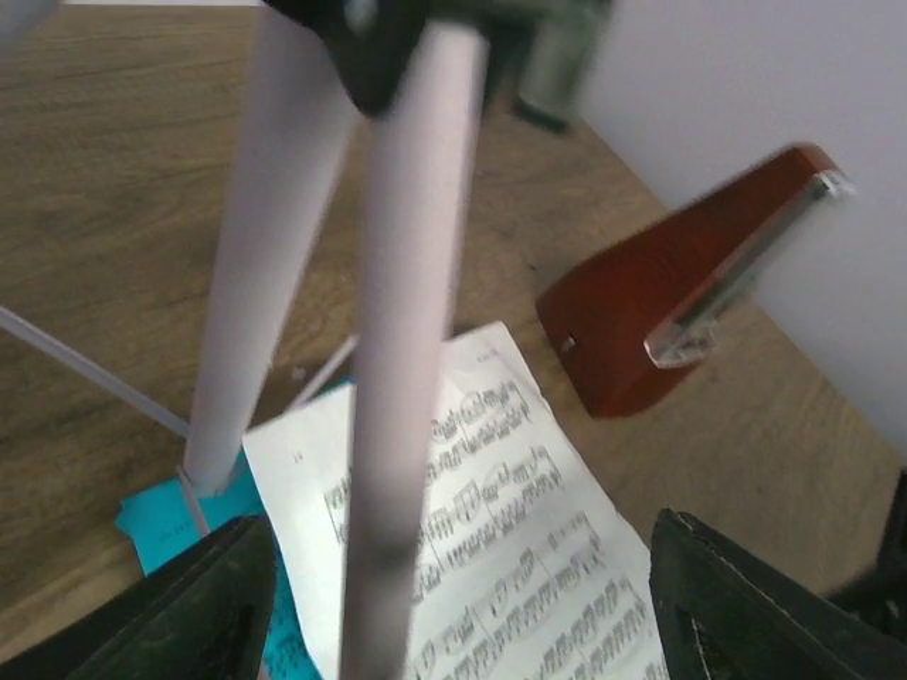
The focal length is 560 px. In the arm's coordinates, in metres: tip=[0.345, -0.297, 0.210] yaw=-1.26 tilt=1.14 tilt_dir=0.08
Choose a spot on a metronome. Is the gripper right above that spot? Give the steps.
Metronome: pixel (631, 318)
Spot straight below the gripper: (264, 675)
Offset right in the picture: about 0.183 m
Offset up in the picture: about 0.205 m
Picture right, in the arm's axes = (cos(yaw), sin(yaw)) = (cos(-1.26), sin(-1.26)) = (0.306, -0.952)
Picture up, in the arm's axes = (-sin(yaw), cos(yaw)) = (0.952, 0.306)
Move = offset right * picture right + offset up * picture up = 0.183 * (0.306, -0.952) + 0.205 * (0.952, 0.306) = (0.251, -0.111) m
Target = tip + move = (0.345, -0.297) + (0.251, -0.111) = (0.596, -0.408) m
Distance to move = sqrt(0.251^2 + (-0.111)^2) = 0.274 m
Lined up (within 0.02 m)? 0.274 >= 0.02, so no
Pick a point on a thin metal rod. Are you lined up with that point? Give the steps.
Thin metal rod: pixel (420, 170)
Spot straight below the gripper: (264, 675)
Offset right in the picture: about -0.029 m, ignoring height (the point only appears right of the landing spot because of the viewpoint)
Offset up in the picture: about 0.025 m
Picture right, in the arm's axes = (cos(yaw), sin(yaw)) = (cos(-1.26), sin(-1.26)) = (0.306, -0.952)
Picture up, in the arm's axes = (-sin(yaw), cos(yaw)) = (0.952, 0.306)
Move = offset right * picture right + offset up * picture up = -0.029 * (0.306, -0.952) + 0.025 * (0.952, 0.306) = (0.015, 0.035) m
Target = tip + move = (0.345, -0.297) + (0.015, 0.035) = (0.360, -0.262) m
Distance to move = sqrt(0.015^2 + 0.035^2) = 0.038 m
Lined up (within 0.02 m)? 0.038 >= 0.02, so no
